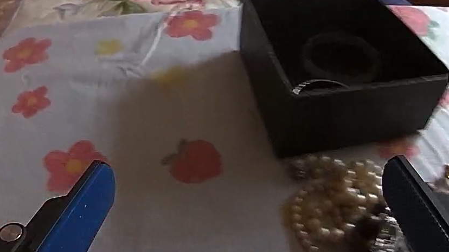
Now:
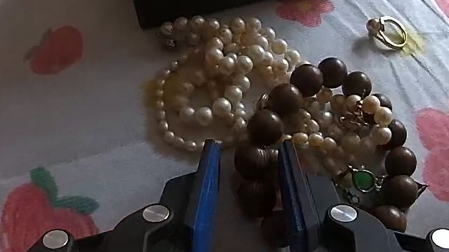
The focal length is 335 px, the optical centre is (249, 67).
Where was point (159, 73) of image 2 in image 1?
[292, 198]
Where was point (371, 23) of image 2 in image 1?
[446, 167]
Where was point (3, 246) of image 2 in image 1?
out of view
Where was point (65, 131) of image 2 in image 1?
[212, 238]
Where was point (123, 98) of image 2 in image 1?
[264, 216]
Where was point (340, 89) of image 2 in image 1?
hidden
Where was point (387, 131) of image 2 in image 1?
out of view
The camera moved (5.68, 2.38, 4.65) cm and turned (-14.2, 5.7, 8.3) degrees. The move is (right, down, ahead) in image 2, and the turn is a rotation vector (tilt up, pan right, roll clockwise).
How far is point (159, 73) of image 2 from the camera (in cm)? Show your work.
Same point in image 1: (292, 198)
Lens distortion: too large to triangulate
Depth ~ 15.5 cm
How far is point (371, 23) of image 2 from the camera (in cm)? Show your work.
Same point in image 1: (446, 167)
Lens distortion: too large to triangulate
Depth ~ 17.5 cm
